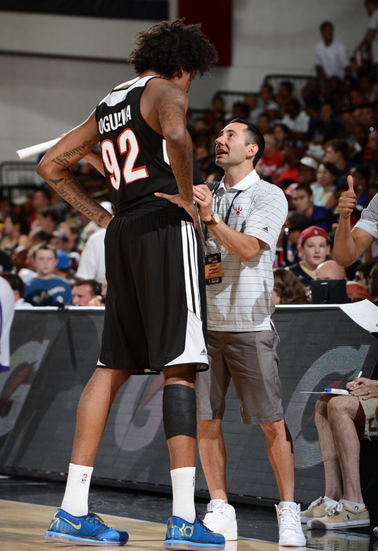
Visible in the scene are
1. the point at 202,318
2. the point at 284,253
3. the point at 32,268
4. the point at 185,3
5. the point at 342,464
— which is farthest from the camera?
the point at 185,3

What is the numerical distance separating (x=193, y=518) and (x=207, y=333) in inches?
62.7

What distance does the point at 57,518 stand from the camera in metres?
6.74

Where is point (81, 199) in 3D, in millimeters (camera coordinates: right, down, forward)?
(-537, -382, 8047)

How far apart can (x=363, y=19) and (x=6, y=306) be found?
955 inches

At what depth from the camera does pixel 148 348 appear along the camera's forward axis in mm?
7070

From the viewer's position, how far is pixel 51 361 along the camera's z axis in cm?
1265

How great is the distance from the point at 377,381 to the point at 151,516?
5.01ft

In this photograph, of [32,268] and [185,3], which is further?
[185,3]

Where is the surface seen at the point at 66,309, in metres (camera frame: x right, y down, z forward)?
(-0.97, 0.27, 12.68)

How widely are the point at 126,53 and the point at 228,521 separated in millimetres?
27143

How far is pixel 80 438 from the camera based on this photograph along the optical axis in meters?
6.95

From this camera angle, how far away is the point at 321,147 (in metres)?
25.4

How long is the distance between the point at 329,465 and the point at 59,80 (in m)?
26.3

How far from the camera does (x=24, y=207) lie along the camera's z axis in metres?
31.1

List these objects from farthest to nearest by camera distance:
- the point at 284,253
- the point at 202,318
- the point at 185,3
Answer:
1. the point at 185,3
2. the point at 284,253
3. the point at 202,318

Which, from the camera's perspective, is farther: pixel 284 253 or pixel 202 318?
pixel 284 253

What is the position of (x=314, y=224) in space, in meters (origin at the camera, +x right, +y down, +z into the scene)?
(1.26, -0.52, 16.20)

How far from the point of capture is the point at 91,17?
111 feet

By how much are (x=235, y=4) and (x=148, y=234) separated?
2814cm

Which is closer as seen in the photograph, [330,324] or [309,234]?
[330,324]

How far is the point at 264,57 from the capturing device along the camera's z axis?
113 ft

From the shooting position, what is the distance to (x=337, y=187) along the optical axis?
57.7 feet
